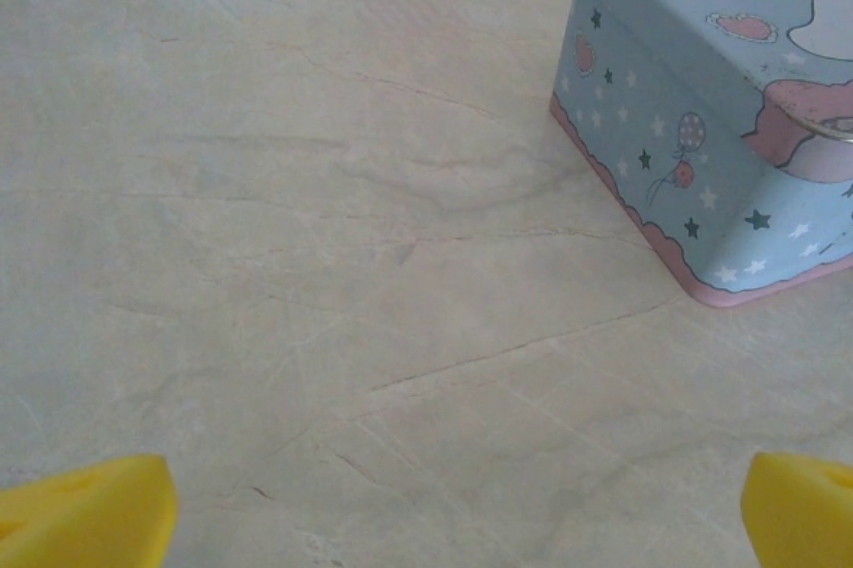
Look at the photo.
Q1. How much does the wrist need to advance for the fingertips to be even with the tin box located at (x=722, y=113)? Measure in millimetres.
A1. 90 mm

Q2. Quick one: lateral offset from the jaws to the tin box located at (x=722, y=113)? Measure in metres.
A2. Right 0.073 m

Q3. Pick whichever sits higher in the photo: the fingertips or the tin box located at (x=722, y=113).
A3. The tin box located at (x=722, y=113)

